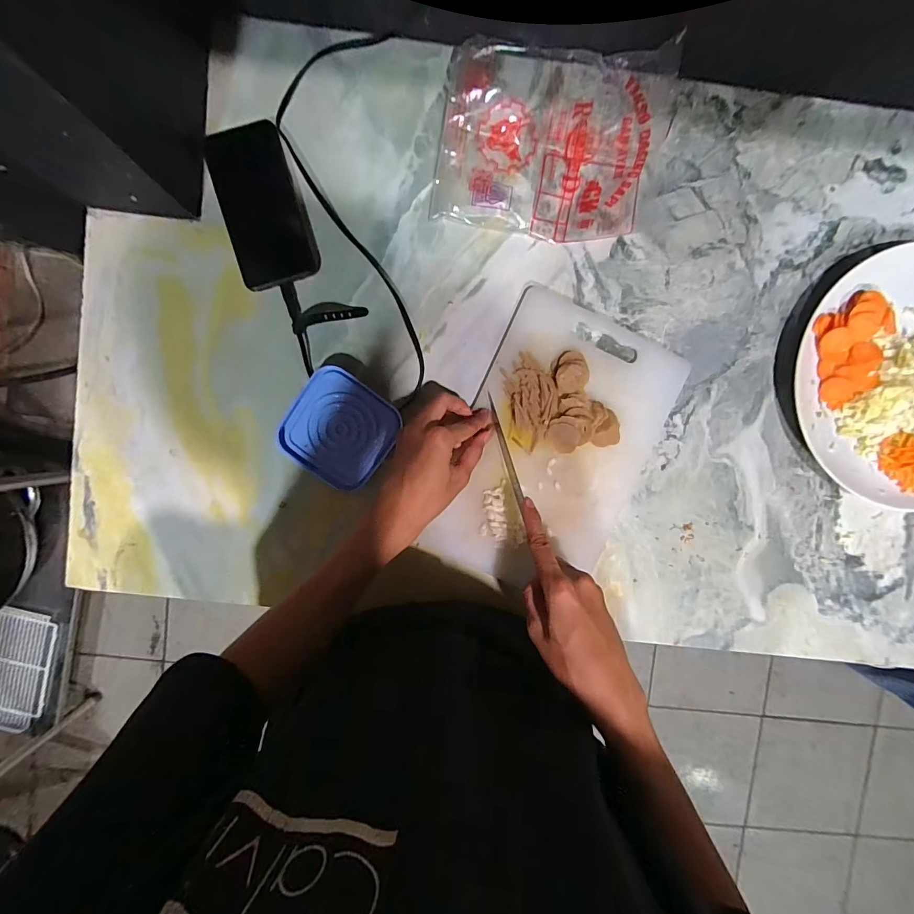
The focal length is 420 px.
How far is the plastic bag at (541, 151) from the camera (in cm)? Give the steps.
Opposite edges: (438, 140), (665, 138)
Real span ≈ 22.4 cm
Span in the image = √((665 − 438)² + (140 − 138)²) = 227 px
Depth = focal length × real span ÷ span in the image = 420 × 22.4 ÷ 227 = 41.4 cm
